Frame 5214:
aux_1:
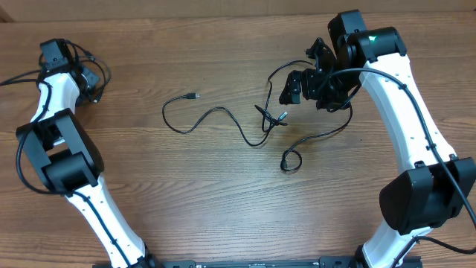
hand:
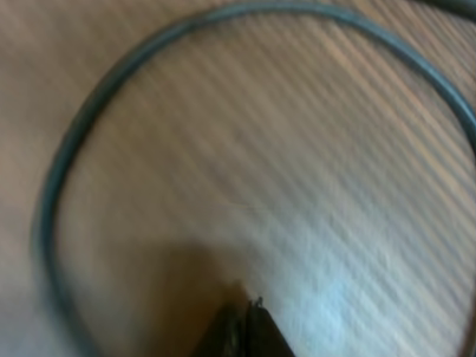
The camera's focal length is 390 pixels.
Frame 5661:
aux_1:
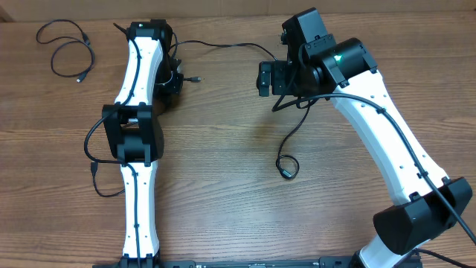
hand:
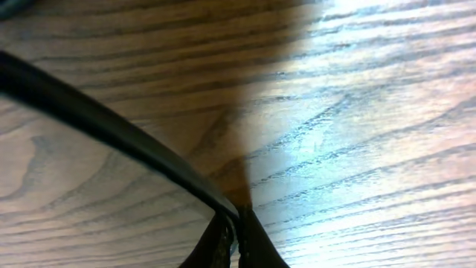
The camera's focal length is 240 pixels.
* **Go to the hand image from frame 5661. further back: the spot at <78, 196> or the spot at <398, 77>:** spot at <78, 196>
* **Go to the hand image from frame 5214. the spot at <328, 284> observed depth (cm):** 10.7
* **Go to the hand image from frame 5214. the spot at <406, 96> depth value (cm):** 11.4
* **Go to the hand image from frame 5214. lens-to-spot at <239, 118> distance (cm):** 10.7
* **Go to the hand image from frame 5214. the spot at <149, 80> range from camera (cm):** 10.5
